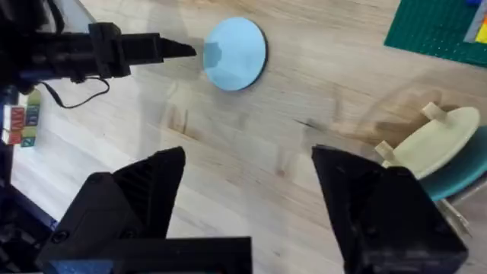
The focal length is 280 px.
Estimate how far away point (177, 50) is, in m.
0.382
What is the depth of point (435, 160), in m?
0.240
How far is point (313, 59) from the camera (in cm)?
39.3
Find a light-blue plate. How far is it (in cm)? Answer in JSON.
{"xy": [236, 49], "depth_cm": 44.3}
